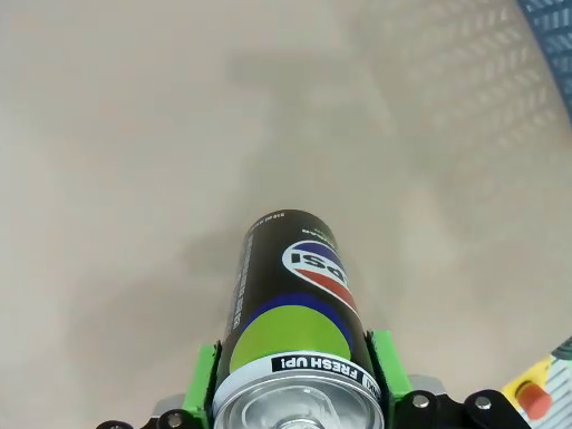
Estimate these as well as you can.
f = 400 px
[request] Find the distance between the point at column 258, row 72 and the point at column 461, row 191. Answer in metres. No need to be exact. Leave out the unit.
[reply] 0.16
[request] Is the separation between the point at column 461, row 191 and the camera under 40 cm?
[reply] Yes.
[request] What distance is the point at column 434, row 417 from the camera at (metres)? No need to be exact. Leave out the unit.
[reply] 0.09
